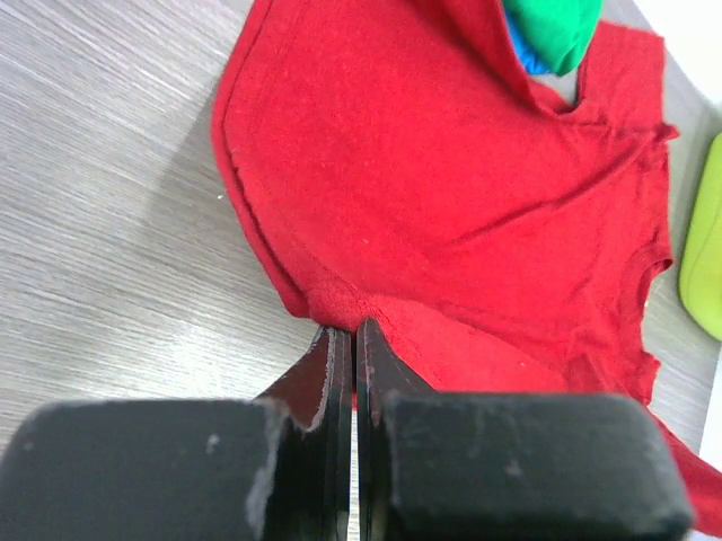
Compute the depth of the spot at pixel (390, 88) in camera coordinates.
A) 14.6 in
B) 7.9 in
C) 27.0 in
A
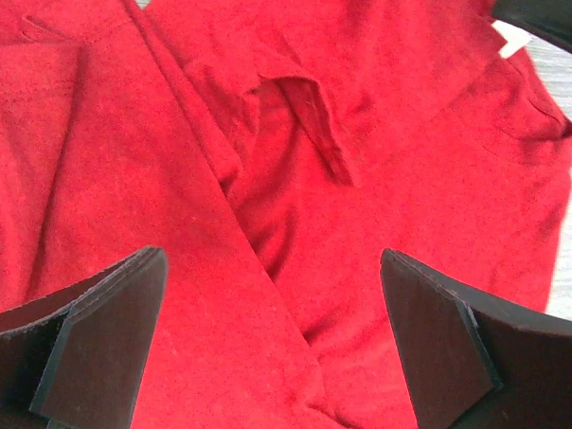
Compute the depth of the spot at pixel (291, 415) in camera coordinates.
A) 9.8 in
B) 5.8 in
A
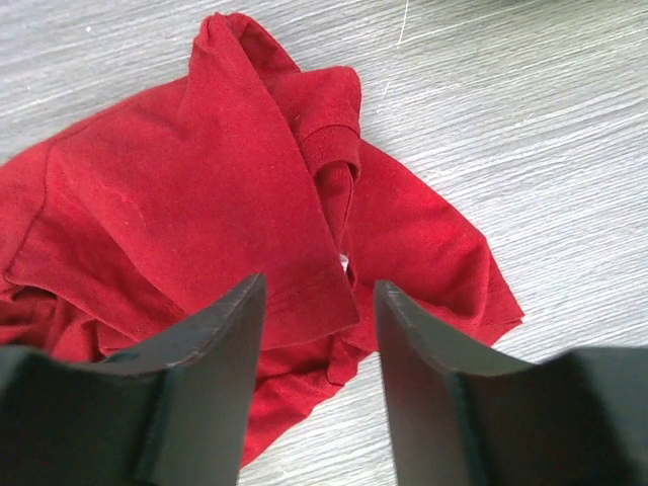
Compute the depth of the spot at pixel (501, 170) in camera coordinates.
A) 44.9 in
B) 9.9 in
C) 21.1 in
B
